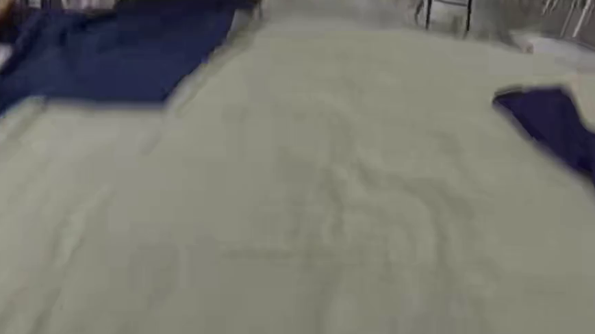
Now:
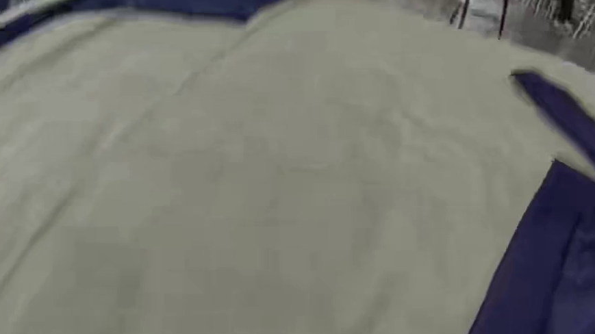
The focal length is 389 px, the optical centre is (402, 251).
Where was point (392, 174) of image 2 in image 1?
[340, 242]
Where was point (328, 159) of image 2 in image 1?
[275, 235]
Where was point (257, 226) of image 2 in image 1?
[210, 329]
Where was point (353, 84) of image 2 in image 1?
[300, 132]
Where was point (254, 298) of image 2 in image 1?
out of view
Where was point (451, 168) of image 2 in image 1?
[403, 220]
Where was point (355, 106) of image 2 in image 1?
[301, 161]
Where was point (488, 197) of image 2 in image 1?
[442, 248]
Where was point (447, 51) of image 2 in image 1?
[402, 66]
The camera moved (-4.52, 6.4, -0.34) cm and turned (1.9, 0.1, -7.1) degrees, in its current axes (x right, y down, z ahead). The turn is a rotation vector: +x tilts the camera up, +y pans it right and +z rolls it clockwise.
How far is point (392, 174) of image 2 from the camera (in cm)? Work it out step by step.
Same point in image 1: (340, 242)
Lens distortion: small
Corrected for the turn = (340, 242) rotated by (-1.9, -0.1, 7.1) degrees = (340, 247)
Shift in y = 247 − 174 = 73 px
Pixels from centre = 247 − 251 = -4 px
Depth = (focal length × move down − pixels from centre × move ahead) ÷ shift = (389 × 6.4 − (-4) × (-0.34)) ÷ 73 = (2489.6 − 1.36) ÷ 73 = 2488.24 ÷ 73 = 34.1 cm
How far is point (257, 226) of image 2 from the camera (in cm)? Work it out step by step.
Same point in image 1: (210, 329)
Lens distortion: too large to triangulate
Depth by eye ≈ 25.5 cm
